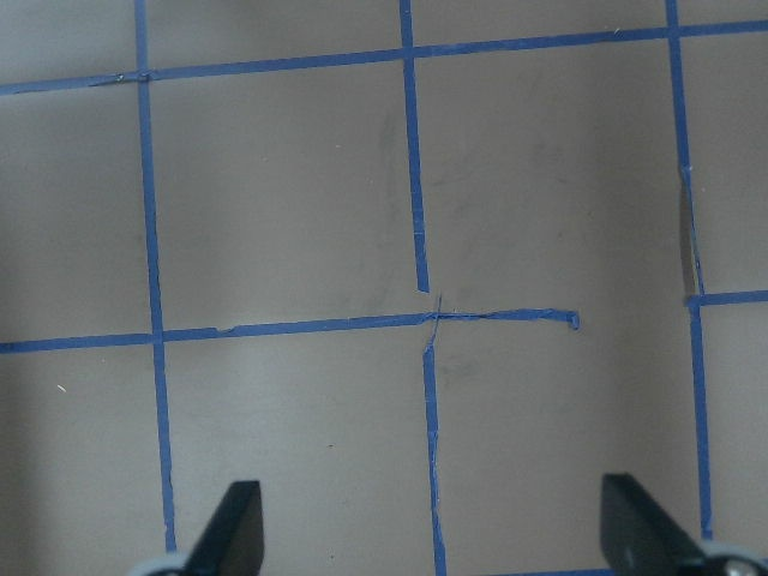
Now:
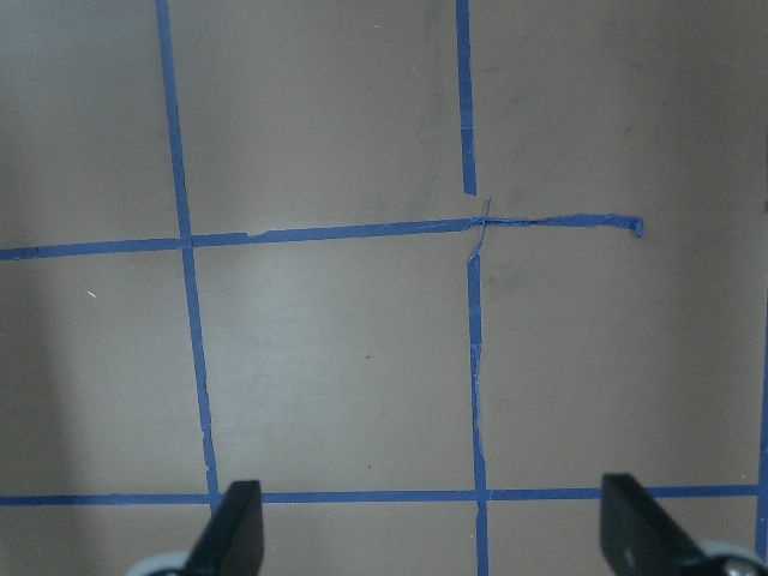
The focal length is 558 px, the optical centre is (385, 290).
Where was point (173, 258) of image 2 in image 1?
[144, 352]
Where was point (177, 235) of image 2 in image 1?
[148, 331]
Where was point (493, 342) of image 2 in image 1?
[449, 429]
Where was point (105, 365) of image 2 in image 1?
[70, 458]
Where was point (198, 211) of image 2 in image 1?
[170, 308]
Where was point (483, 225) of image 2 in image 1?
[435, 319]
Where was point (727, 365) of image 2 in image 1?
[664, 446]
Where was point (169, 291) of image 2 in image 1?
[139, 384]
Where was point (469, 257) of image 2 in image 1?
[424, 349]
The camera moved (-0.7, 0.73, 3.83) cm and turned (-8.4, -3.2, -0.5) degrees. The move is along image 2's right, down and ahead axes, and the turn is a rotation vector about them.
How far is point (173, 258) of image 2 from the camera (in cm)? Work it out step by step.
In image 1: (144, 352)
Lens distortion: small
Corrected for the turn = (144, 352) rotated by (8.4, 3.2, 0.5) degrees = (181, 268)
Shift in y = 268 − 258 = 10 px
Pixels from centre = 268 − 290 = -22 px
Depth = (focal length × move down − pixels from centre × move ahead) ÷ shift = (558 × 0.73 − (-22) × 3.83) ÷ 10 = (407.34 − (-84.26)) ÷ 10 = 491.6 ÷ 10 = 49.2 cm
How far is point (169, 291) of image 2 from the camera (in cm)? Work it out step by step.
In image 1: (139, 384)
Lens distortion: small
Corrected for the turn = (139, 384) rotated by (8.4, 3.2, 0.5) degrees = (178, 298)
Shift in x = 178 − 169 = 9 px, too small to triangulate
Depth by eye ≈ 49.9 cm
